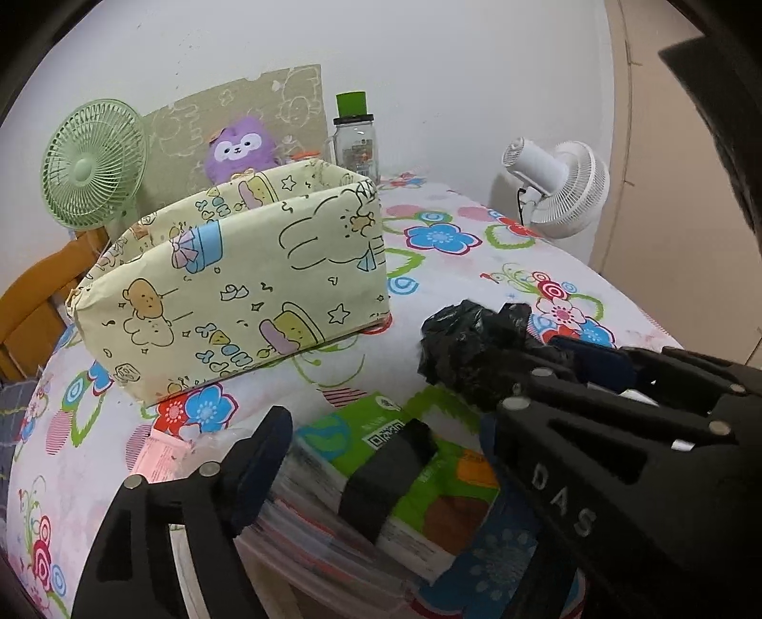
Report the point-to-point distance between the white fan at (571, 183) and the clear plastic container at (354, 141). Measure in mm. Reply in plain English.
About 501 mm.
